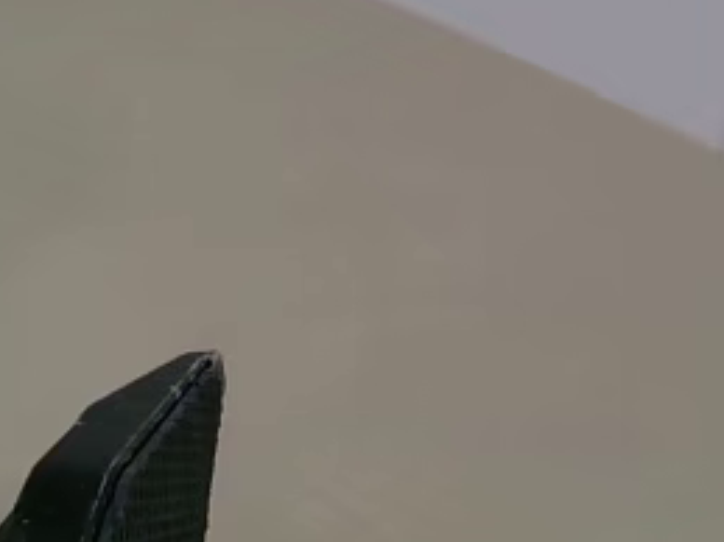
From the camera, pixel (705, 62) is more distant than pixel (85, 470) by 541 millimeters.
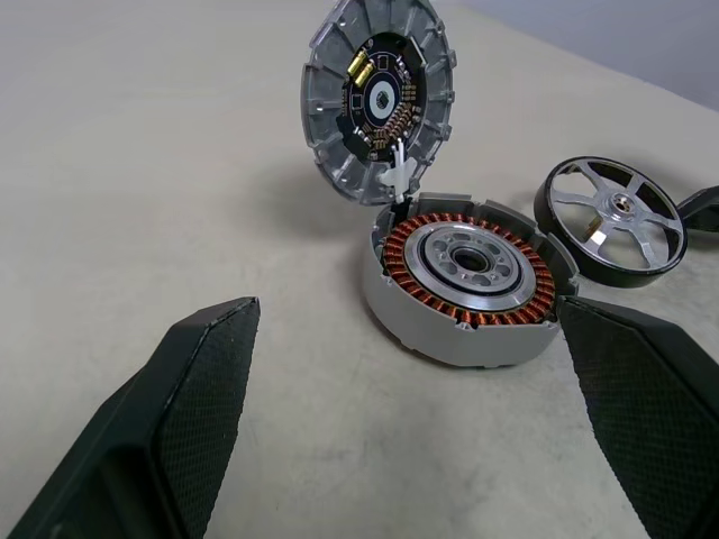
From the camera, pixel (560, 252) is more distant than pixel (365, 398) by 30 millimeters.
